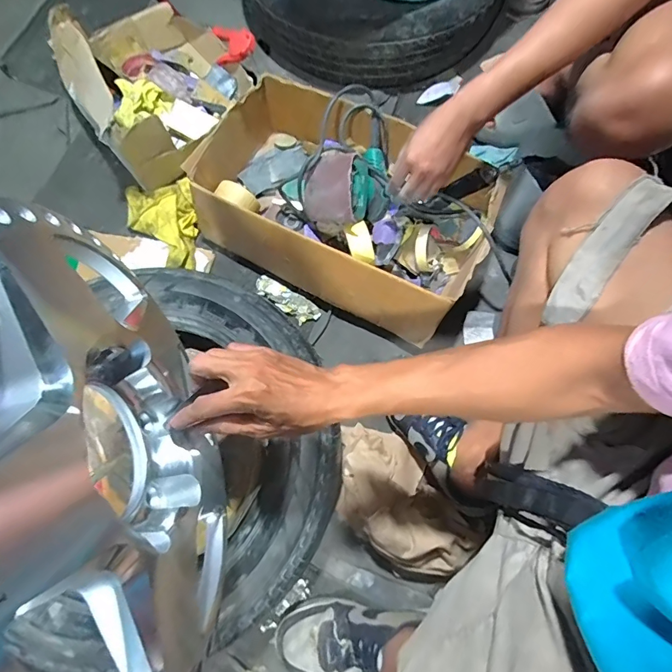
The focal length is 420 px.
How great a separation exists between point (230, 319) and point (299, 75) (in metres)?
0.642

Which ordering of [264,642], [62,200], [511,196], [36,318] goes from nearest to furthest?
[36,318]
[264,642]
[511,196]
[62,200]

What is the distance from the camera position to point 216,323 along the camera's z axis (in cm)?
63.5

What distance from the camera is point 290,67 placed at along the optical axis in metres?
0.948

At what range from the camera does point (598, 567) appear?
0.970 feet

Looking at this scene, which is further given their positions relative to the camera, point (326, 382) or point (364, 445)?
point (364, 445)

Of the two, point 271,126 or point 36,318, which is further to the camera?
point 271,126

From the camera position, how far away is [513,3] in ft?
3.059

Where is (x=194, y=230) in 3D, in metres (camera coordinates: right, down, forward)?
(-0.268, -0.201, 0.804)

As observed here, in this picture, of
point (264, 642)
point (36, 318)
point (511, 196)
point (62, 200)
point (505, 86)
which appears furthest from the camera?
point (62, 200)

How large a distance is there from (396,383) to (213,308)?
34.8 centimetres

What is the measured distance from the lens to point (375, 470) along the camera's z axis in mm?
629

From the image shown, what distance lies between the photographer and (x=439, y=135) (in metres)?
0.562

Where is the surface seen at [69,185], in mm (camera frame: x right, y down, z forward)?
(-537, -303, 855)

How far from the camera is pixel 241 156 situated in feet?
2.702

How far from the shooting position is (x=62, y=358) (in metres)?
0.259

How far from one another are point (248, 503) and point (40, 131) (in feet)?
2.871

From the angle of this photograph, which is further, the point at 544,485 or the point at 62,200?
the point at 62,200

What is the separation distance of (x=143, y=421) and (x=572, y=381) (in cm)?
39.1

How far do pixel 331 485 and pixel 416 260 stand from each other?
40.4 centimetres

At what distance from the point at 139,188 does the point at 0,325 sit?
0.681m

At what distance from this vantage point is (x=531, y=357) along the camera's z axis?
358 millimetres

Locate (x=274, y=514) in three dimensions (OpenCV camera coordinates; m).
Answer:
(-0.079, 0.232, 0.552)
